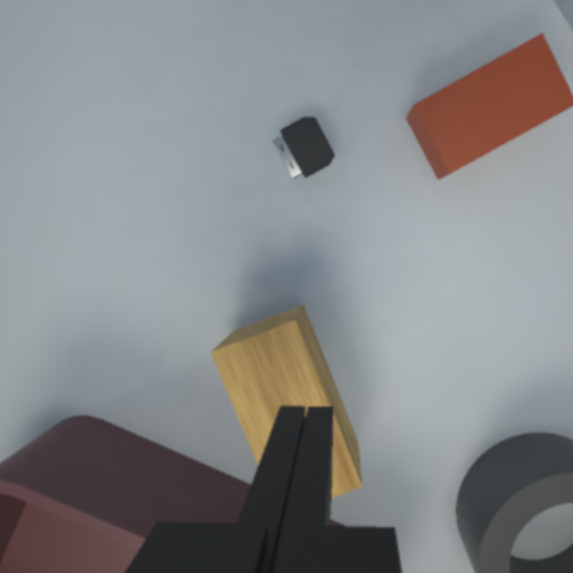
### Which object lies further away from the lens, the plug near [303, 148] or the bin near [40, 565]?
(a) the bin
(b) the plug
a

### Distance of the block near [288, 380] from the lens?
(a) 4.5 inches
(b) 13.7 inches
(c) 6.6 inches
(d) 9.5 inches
d

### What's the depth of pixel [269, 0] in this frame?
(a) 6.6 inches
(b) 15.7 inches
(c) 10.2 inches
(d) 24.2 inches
c

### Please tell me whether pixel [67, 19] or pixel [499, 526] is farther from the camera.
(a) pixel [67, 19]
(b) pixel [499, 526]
a

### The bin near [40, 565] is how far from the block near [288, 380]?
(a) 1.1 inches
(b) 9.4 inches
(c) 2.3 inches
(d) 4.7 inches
b

